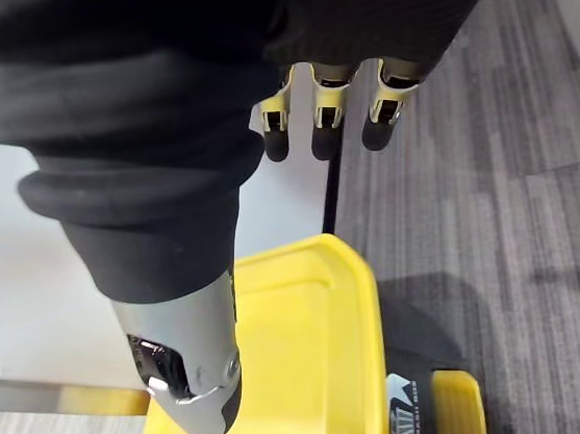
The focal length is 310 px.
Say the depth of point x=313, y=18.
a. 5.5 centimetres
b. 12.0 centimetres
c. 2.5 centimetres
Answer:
a
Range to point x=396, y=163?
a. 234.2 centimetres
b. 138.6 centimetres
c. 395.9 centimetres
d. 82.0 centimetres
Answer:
d
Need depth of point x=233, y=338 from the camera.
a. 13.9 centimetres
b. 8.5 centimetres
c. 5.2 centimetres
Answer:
b
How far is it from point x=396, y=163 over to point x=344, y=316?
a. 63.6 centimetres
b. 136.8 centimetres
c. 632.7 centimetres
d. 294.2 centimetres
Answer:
a
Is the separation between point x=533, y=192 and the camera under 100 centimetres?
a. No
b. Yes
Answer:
b
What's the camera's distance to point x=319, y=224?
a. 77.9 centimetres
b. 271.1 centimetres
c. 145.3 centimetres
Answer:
a
